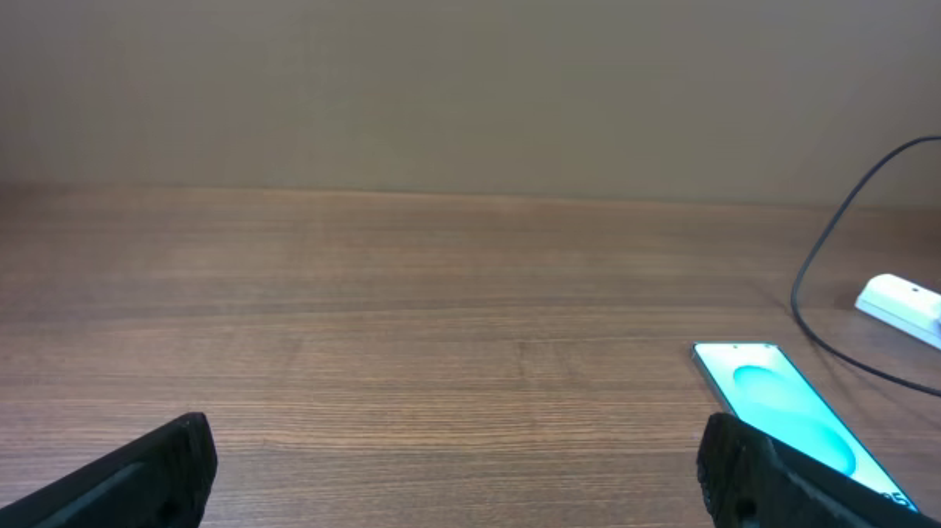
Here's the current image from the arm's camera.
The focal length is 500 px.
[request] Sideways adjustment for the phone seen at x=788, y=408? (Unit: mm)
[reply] 220mm right
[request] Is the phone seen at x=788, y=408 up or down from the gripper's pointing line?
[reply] down
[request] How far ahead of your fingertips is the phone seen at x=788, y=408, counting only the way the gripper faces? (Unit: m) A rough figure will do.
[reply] 0.19m
